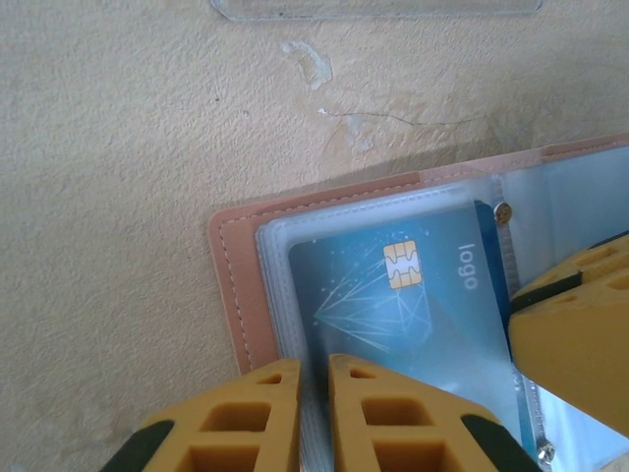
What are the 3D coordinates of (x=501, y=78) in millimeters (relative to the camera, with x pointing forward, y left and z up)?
(122, -61, 50)

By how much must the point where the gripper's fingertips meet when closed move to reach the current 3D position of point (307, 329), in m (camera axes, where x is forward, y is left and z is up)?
(0.001, 0.002, 0.011)

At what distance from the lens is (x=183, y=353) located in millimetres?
94

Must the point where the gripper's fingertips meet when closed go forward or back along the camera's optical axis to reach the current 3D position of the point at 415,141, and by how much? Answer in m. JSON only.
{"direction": "forward", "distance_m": 0.019}

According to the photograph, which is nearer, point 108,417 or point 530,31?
point 108,417

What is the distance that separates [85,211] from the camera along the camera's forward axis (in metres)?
0.09

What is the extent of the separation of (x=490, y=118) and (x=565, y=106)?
0.03m

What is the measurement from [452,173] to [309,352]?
6.7 centimetres

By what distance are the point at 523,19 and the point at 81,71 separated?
0.13 metres

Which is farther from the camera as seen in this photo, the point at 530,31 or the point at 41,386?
the point at 530,31

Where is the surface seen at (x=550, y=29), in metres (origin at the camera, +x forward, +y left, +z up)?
(0.128, -0.081, 0.069)

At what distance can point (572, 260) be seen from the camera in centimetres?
11.2

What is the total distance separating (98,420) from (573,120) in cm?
17.0

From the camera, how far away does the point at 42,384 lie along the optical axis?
0.279 ft

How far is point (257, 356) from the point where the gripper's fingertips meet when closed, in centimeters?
1.5

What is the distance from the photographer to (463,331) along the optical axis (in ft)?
0.34

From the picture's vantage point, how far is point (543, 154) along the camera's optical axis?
127 millimetres

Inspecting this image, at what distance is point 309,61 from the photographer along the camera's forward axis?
102mm

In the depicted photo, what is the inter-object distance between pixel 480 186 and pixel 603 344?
0.175 feet

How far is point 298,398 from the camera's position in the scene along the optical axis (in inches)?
3.16

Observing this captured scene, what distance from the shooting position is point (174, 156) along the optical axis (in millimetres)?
92

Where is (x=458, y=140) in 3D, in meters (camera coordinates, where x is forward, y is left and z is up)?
(0.118, -0.046, 0.029)

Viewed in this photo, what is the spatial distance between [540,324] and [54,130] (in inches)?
4.69

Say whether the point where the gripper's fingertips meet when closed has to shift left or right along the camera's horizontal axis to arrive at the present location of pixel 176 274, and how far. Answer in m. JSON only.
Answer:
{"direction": "left", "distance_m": 0.033}
